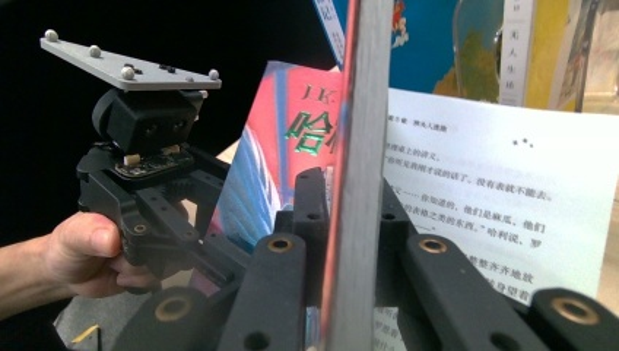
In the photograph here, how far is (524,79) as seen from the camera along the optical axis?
0.184 m

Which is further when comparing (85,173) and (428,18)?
(428,18)

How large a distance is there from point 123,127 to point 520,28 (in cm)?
22.2

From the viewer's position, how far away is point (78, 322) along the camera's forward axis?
4.253 ft

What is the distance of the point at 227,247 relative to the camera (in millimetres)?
154

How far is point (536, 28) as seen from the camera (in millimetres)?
167

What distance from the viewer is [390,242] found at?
0.078m

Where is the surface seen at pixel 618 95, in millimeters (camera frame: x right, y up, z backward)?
(271, 69, -277)

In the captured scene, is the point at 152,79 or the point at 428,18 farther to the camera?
the point at 428,18

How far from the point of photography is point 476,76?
308 mm

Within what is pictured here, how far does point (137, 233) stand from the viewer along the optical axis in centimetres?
14.9

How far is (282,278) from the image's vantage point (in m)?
0.058

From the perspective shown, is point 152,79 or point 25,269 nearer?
point 152,79

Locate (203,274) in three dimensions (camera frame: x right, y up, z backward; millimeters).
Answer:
(-53, -50, -159)

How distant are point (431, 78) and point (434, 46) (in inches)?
1.09

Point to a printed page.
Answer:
[495, 190]

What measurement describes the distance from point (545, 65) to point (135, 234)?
0.248 metres

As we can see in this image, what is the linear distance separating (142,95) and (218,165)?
0.064 metres
